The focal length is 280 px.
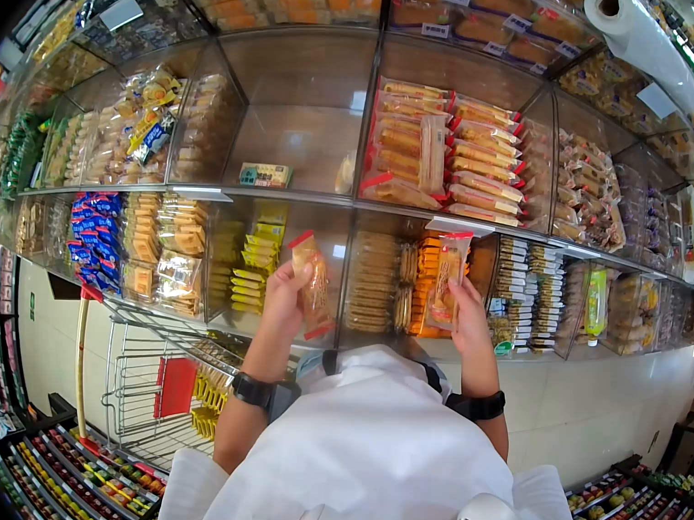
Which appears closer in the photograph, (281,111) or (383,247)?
(281,111)

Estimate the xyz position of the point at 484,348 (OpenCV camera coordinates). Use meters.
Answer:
(0.186, 0.120, 0.334)

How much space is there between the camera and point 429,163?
42.4 cm

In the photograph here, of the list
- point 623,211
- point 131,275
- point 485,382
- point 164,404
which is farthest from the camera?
point 164,404

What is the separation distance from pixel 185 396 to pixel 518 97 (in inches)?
49.06

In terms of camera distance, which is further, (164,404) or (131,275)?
(164,404)

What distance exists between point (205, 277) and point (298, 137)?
367 millimetres

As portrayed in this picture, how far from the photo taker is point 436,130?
0.404 meters

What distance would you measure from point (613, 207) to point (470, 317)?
459mm

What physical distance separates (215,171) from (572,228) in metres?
0.727

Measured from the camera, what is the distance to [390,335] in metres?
0.661

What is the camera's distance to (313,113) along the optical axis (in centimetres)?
56.1

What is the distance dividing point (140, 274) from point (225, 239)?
0.246 metres

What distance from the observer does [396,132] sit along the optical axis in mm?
431

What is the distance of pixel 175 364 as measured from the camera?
70.8 cm

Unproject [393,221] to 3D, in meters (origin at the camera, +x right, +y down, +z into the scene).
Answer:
(0.118, -0.098, 0.704)

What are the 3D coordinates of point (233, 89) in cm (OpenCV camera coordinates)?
(-25.1, -36.8, 49.1)

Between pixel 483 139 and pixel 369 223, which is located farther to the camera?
pixel 369 223

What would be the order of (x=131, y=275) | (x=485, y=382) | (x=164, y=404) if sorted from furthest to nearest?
(x=164, y=404) → (x=131, y=275) → (x=485, y=382)

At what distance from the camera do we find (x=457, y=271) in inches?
15.17

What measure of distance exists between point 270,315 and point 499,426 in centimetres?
36.8

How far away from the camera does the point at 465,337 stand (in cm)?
35.3

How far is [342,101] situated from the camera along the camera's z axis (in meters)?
0.509
